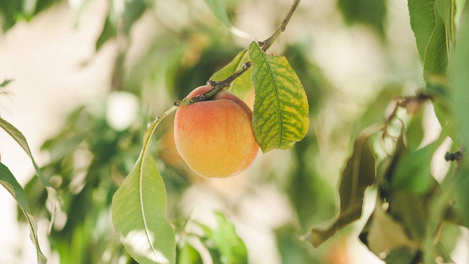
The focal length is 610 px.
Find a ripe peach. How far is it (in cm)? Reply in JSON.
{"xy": [215, 134], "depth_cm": 39.1}
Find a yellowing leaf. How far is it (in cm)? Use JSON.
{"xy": [276, 102], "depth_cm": 39.3}
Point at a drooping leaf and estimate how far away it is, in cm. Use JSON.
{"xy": [351, 189], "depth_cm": 48.5}
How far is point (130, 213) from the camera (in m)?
0.41
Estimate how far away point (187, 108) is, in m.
0.40
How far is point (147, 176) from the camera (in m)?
0.42
